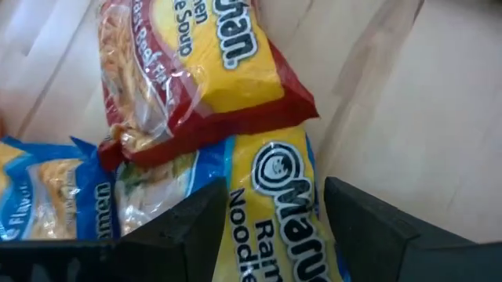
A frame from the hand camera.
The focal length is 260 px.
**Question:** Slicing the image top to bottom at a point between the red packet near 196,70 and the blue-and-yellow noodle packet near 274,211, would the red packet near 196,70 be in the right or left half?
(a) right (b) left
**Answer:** (b)

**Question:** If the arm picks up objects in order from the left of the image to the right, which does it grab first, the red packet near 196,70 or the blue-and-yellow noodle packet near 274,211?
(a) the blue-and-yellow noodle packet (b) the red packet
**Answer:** (b)

